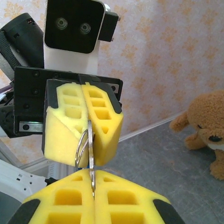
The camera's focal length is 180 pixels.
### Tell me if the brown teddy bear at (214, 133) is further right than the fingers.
yes

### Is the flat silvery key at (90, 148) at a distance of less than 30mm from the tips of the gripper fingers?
yes

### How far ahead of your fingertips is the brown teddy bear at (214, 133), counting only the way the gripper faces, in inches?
9.7

